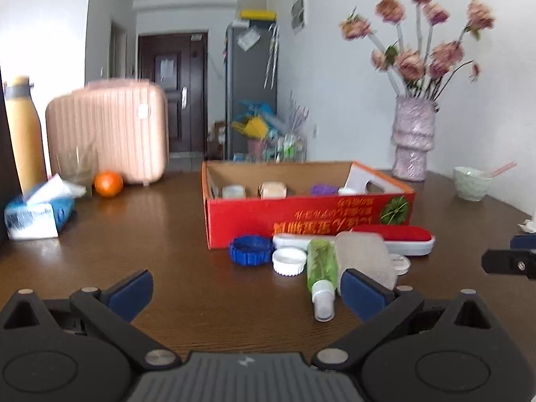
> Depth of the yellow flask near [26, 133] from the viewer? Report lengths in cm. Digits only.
57.3
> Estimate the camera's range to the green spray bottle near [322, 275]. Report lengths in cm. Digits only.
28.6
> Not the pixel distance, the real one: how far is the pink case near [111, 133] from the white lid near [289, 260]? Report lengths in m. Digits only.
0.499
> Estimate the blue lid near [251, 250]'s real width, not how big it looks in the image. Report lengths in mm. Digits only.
54
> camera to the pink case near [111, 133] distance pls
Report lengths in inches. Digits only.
24.0
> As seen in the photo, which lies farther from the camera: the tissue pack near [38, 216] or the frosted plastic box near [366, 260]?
tissue pack
